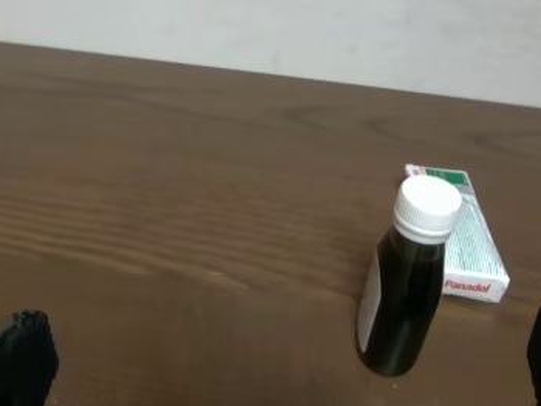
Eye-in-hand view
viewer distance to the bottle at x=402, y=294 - 24.7 cm
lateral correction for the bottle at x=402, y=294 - Right
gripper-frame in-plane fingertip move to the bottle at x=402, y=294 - Right: 6.0 cm and down: 9.8 cm
